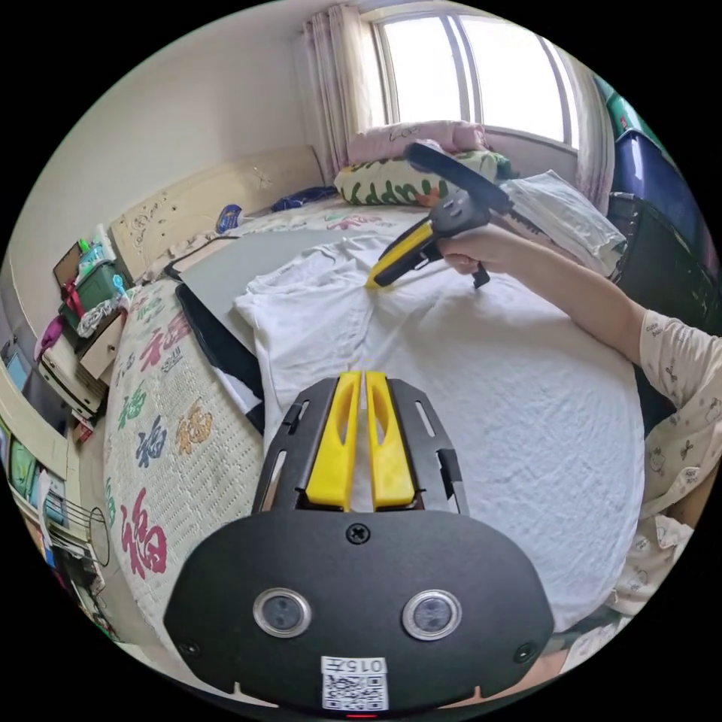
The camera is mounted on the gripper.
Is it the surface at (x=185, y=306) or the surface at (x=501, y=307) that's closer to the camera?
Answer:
the surface at (x=501, y=307)
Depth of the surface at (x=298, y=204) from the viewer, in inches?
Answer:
54.3 inches
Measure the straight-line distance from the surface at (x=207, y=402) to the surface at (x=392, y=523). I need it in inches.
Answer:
11.5 inches
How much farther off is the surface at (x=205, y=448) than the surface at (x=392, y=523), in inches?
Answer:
6.0 inches
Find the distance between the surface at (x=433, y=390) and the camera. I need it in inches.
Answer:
8.1 inches
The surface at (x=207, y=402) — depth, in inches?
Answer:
9.4 inches
